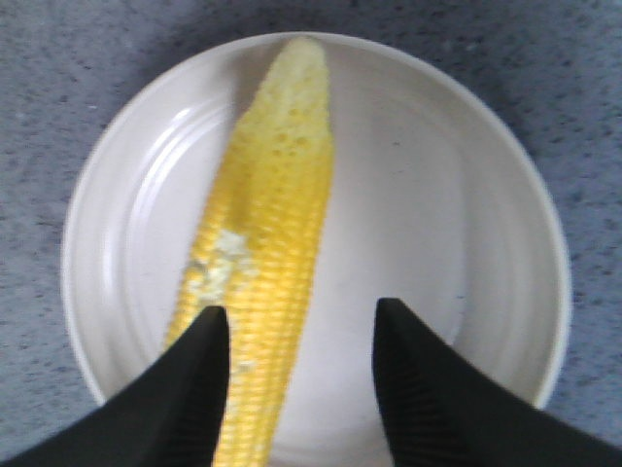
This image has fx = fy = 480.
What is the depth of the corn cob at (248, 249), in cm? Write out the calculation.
Physical span ~ 4.4 cm
Opposite edges: (197, 235), (314, 268)
Apparent span = sqrt((314 - 197)**2 + (268 - 235)**2) = 122 px
Distance from the camera = focal length * physical span / apparent span = 480 * 4.4 / 122 = 17.3 cm
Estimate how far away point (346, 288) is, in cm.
19.3
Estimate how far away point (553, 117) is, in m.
0.173
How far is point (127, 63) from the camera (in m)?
0.205
